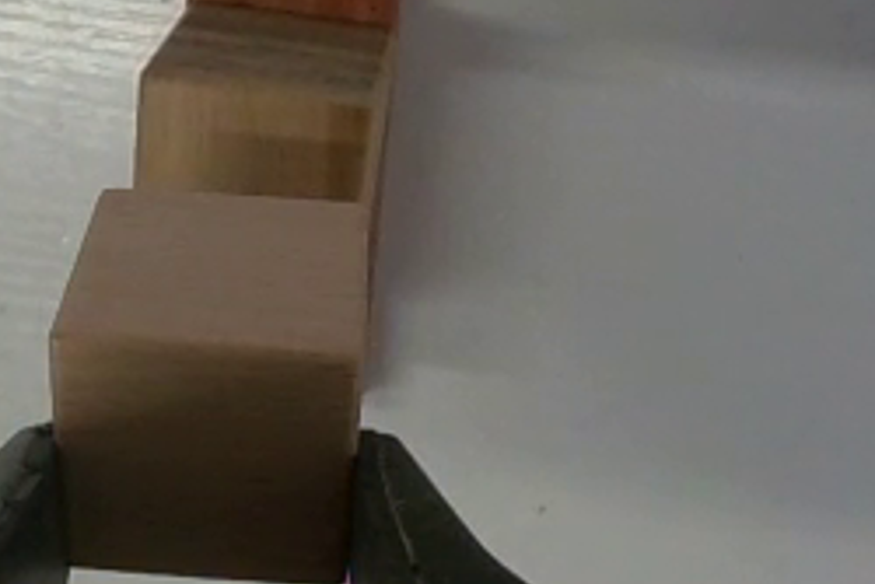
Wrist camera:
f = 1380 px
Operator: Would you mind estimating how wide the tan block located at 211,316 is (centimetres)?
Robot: 2.9 cm
